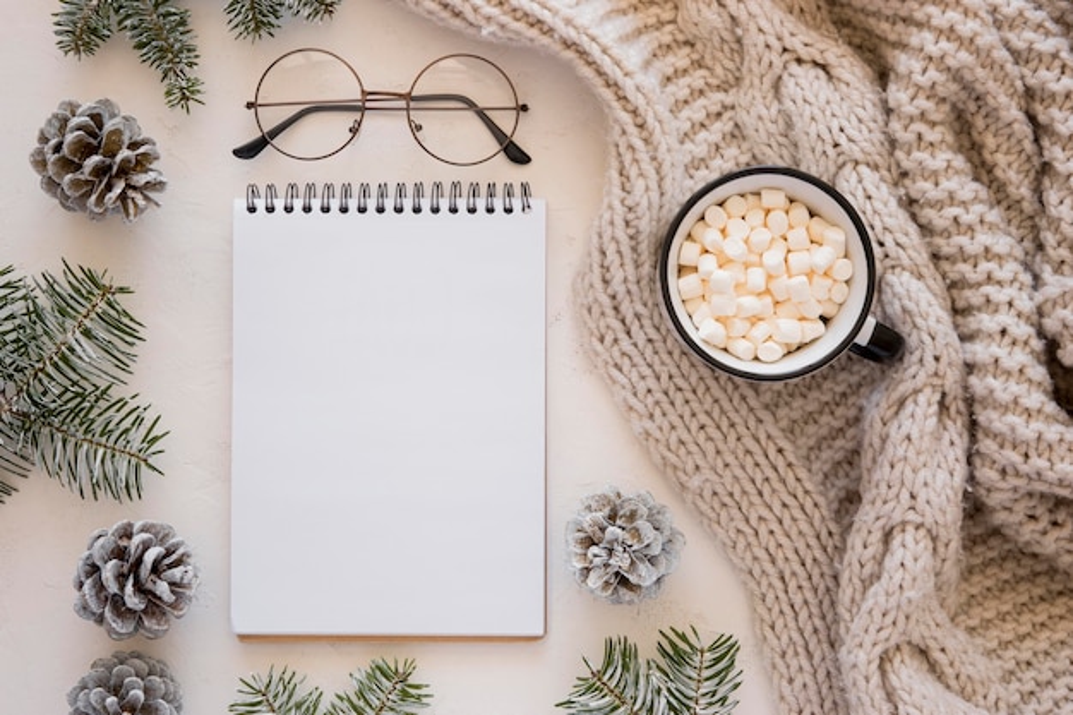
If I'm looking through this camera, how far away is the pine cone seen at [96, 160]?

Approx. 0.691 metres

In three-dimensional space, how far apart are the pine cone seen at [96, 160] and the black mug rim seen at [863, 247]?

Approx. 0.344 metres

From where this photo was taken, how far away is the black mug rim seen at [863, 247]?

Approx. 0.675 metres

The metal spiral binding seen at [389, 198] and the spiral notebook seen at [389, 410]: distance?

Approx. 0.100 metres

